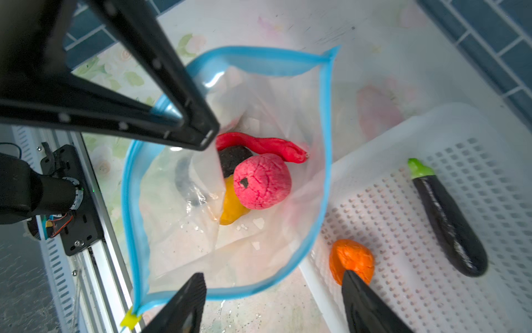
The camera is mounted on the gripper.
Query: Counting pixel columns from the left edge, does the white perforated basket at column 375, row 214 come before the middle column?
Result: no
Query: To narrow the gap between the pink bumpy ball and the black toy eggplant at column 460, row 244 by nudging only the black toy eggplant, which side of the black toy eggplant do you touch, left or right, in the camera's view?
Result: right
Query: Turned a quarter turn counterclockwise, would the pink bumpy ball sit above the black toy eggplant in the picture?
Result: no
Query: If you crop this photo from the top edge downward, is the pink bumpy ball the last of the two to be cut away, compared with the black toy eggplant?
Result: no
